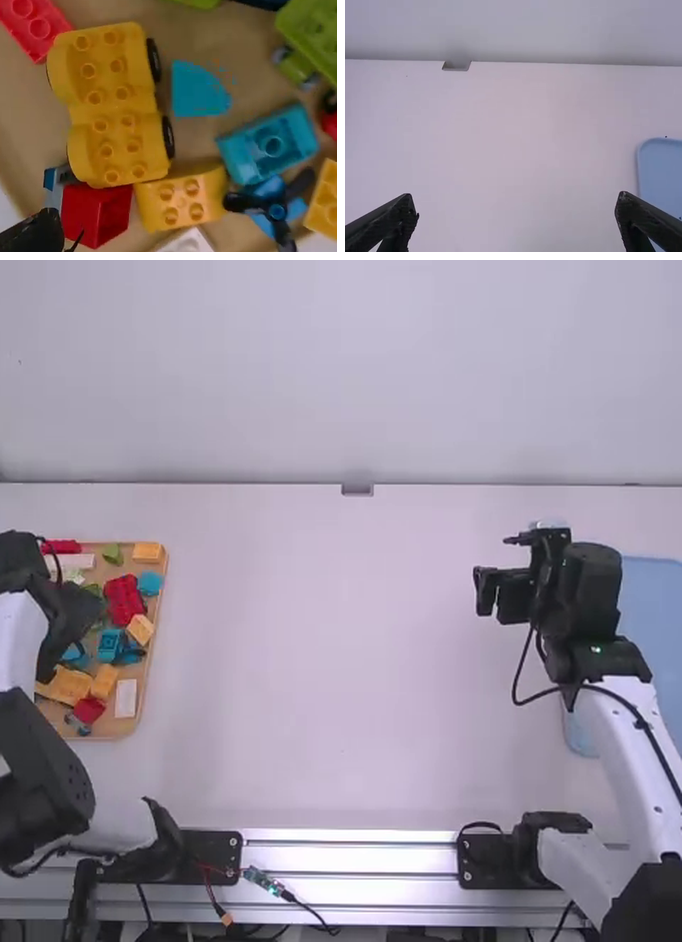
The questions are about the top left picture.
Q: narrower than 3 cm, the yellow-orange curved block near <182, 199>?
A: no
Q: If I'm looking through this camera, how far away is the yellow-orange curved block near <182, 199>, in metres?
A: approximately 0.201 m
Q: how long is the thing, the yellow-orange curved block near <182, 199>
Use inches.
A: approximately 2.3 in
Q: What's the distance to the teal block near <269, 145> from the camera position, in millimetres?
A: approximately 199 mm
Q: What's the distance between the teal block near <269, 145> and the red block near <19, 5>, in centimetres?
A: approximately 17.9 cm
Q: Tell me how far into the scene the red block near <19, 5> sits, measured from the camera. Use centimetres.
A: approximately 19.5 cm
